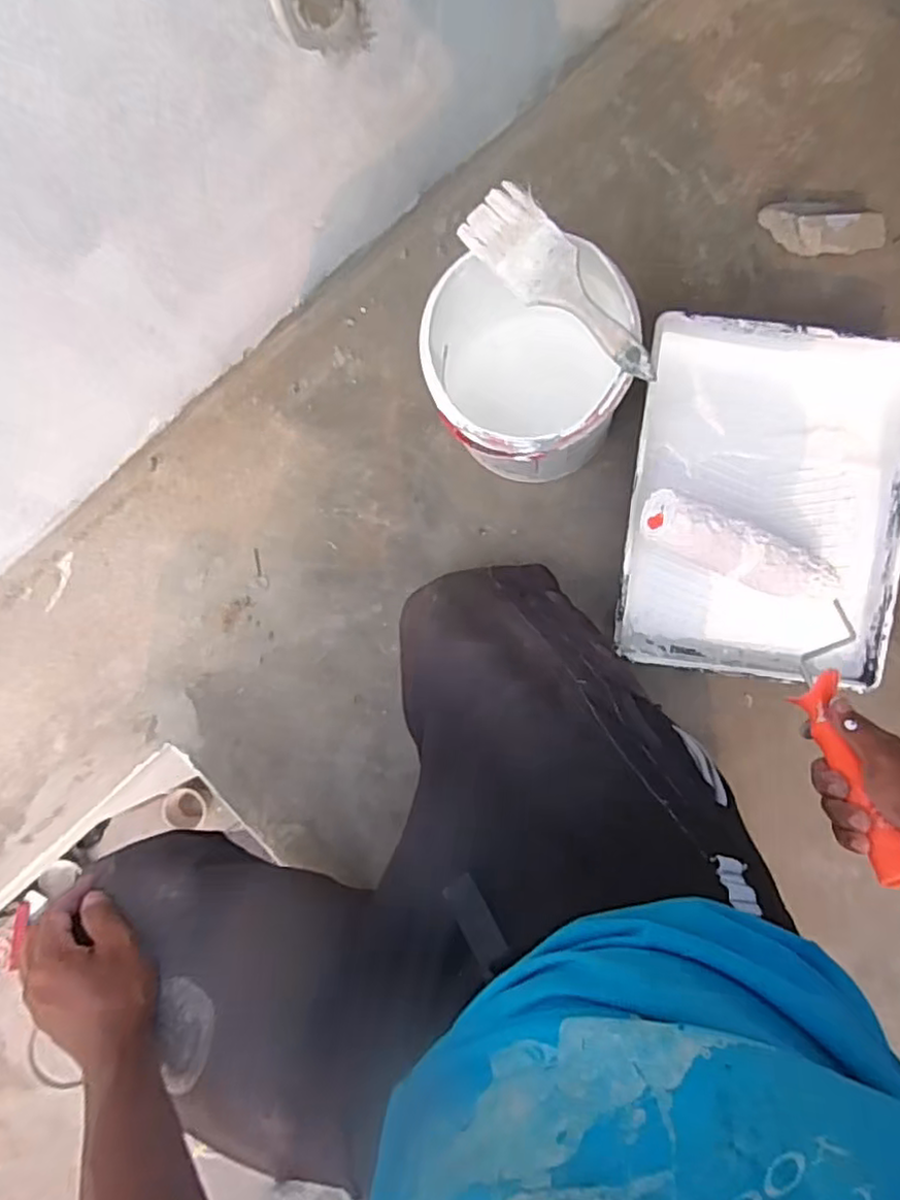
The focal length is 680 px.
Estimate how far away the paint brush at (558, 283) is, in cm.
54.7
